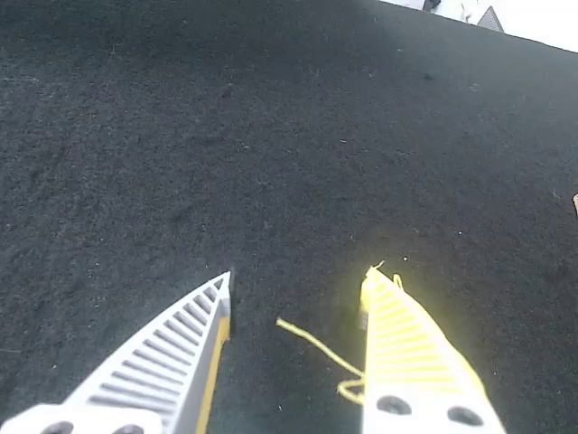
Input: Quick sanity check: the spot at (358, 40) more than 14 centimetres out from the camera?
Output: yep
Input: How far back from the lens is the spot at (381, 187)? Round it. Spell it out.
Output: twenty-six centimetres
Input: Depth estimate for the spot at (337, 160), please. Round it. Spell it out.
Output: twenty-seven centimetres
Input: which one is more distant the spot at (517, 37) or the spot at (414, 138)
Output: the spot at (517, 37)
